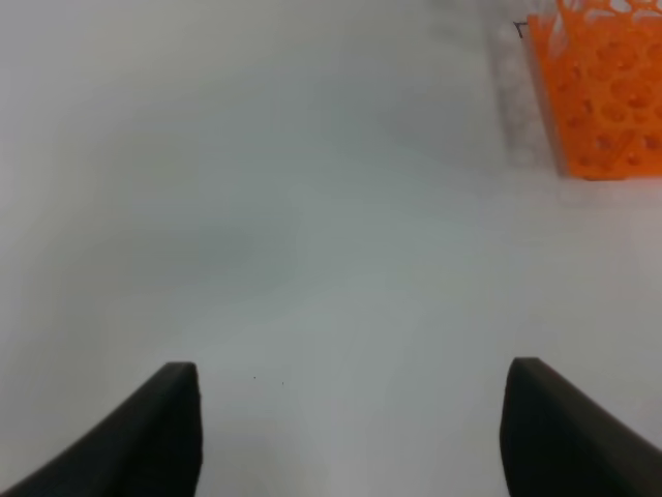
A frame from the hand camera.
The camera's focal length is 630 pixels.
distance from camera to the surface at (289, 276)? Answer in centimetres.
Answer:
38.9 cm.
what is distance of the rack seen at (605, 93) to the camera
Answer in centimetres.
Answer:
43.0 cm.
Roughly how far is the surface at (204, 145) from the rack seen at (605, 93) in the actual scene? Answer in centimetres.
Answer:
27.8 cm.
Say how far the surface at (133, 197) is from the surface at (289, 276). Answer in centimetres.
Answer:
11.9 cm.
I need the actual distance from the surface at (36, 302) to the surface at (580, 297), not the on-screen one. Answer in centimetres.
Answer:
32.9 cm.
